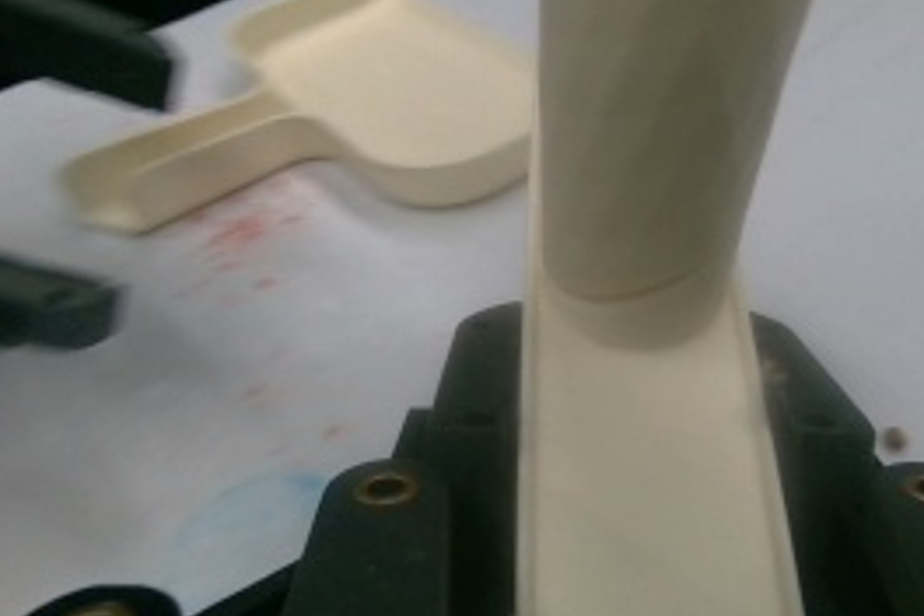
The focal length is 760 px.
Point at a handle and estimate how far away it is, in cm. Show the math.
Location: (162, 173)
Opposite edges: (82, 206), (307, 119)
Apparent size = sqrt((307 - 82)^2 + (206 - 119)^2) = 241 px
Real size ≈ 8.3 cm
Distance from the camera = focal length * real size / apparent size = 760 * 8.3 / 241 = 26.2 cm
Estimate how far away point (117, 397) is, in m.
0.214
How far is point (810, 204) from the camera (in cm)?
25.0
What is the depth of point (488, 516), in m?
0.079
